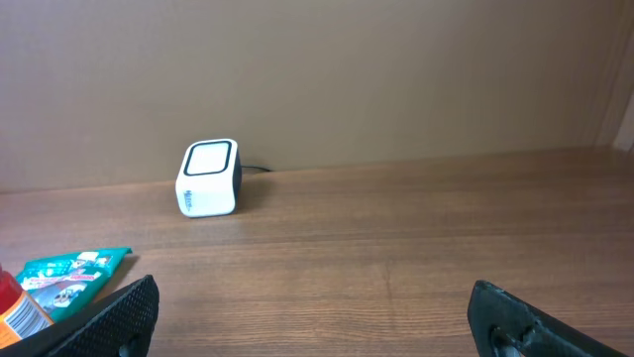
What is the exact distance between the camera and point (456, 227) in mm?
425

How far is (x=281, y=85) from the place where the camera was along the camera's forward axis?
57.1cm

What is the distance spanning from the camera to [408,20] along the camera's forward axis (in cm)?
52.2

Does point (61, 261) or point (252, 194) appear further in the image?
point (252, 194)

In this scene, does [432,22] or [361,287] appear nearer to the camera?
[361,287]

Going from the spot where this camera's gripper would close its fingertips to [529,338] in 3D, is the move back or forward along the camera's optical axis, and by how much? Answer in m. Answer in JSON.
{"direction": "back", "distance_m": 0.025}

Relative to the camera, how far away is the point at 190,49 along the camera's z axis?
544 mm

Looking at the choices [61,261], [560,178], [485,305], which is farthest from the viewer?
[560,178]

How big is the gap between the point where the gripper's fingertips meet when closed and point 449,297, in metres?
0.278

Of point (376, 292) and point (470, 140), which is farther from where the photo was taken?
point (470, 140)

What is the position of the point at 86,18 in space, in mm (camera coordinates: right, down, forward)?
(-375, -262, 524)

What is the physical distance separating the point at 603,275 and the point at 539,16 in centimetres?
41.4

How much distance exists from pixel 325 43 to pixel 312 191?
25.1 centimetres

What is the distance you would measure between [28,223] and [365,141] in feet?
1.992

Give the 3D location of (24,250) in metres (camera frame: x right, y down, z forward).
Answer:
(-0.428, 0.108, 0.470)

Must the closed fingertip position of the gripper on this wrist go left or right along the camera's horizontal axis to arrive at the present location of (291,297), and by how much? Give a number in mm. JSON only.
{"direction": "left", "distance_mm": 23}

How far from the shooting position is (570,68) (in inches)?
21.83

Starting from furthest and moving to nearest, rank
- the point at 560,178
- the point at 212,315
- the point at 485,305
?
1. the point at 560,178
2. the point at 212,315
3. the point at 485,305

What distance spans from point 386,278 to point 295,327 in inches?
4.48

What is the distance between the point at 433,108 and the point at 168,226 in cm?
49.5

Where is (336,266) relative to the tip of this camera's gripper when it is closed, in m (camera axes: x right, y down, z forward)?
(0.027, 0.069, 0.283)

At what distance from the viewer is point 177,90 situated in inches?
22.68

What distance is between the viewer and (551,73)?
55.9 centimetres

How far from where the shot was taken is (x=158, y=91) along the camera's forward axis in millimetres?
577

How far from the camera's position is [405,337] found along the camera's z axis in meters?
0.285

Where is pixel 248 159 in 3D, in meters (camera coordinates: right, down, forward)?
(-0.130, -0.036, 0.636)

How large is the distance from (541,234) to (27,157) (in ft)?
2.941
